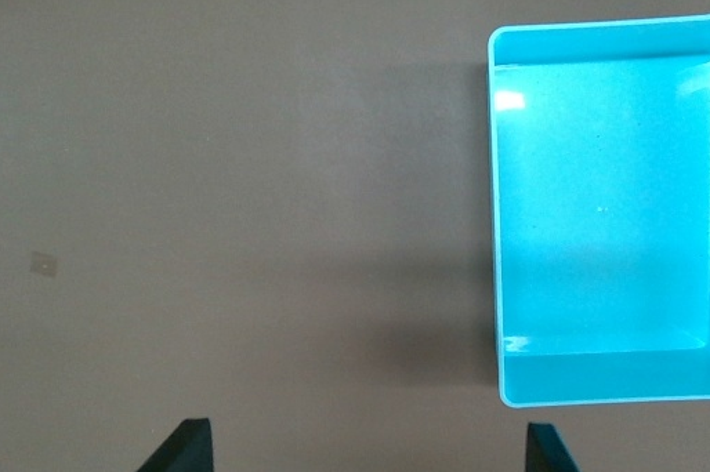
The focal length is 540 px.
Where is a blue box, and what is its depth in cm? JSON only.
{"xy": [641, 130], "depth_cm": 52.5}
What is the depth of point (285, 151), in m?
0.543
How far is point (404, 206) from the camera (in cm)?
54.5
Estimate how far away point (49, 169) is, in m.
0.554
